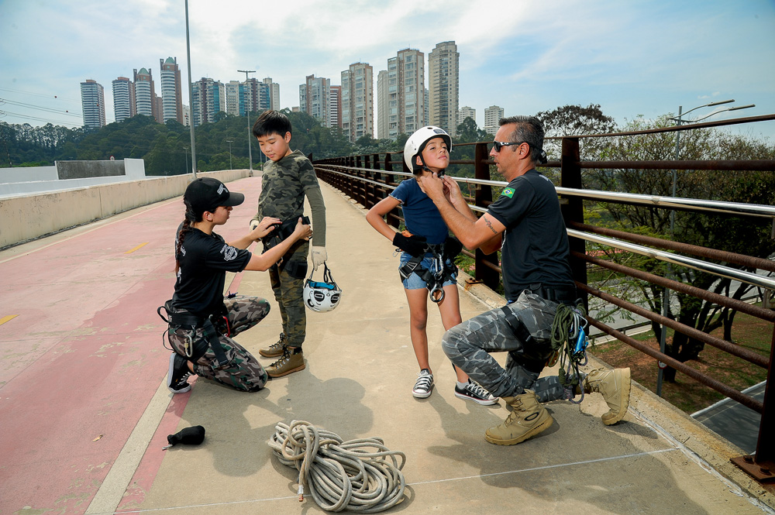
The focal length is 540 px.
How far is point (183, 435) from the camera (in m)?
3.059
